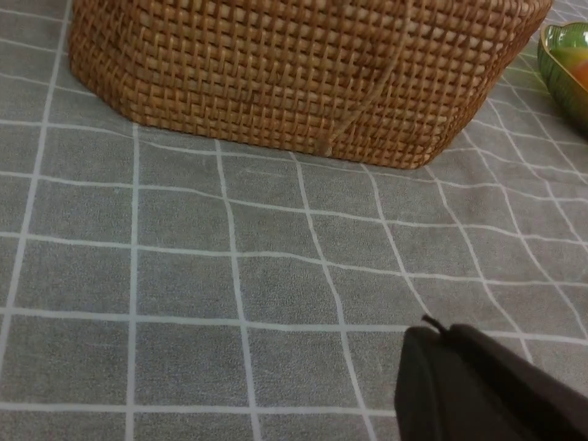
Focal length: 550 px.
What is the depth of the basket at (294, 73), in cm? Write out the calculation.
True size ≈ 24.4 cm
Edge pixels: (83, 84), (494, 84)
Apparent size = 494 − 83 = 411 px
Distance = focal length × true size ÷ apparent size = 550 × 24.4 ÷ 411 = 32.7 cm
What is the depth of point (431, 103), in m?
0.31
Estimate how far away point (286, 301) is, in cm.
26.4
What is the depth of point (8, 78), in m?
0.33
